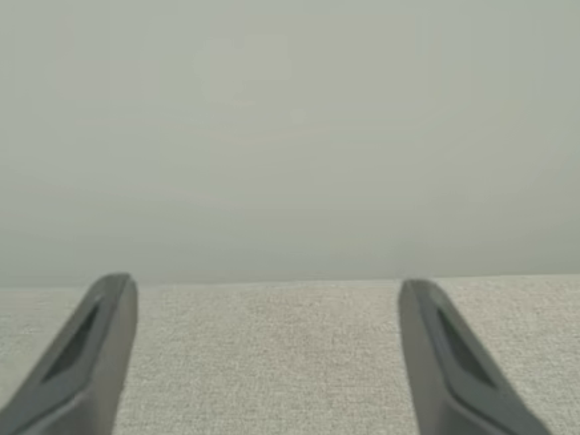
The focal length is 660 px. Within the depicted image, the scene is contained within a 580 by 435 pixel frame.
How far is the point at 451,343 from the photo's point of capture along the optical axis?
94 millimetres

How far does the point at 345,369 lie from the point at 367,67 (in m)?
0.333

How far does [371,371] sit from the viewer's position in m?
0.386

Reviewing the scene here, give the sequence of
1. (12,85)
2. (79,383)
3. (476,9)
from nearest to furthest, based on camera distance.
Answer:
(79,383)
(476,9)
(12,85)

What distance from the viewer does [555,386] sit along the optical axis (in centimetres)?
37.2

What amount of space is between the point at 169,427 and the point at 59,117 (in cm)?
44.9

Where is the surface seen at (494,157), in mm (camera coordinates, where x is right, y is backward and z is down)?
(196, -646, -57)

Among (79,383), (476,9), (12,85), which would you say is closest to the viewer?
(79,383)

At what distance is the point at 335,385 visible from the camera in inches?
14.71

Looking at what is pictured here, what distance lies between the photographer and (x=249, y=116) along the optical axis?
658mm

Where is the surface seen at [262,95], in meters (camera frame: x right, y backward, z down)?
(-0.028, -0.649, -0.121)

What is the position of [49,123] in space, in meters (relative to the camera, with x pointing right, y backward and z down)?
(-0.261, -0.691, -0.102)

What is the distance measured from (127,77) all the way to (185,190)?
133 millimetres

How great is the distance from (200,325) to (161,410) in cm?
9.9

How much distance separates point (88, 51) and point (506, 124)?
1.367ft

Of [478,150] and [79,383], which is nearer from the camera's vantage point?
[79,383]

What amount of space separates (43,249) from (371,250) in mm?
387

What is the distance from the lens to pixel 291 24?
616mm

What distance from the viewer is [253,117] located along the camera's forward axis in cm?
65.9

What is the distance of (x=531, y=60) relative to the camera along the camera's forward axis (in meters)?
0.605

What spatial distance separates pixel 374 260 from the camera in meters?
0.707

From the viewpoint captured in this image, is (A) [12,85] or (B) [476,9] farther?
(A) [12,85]
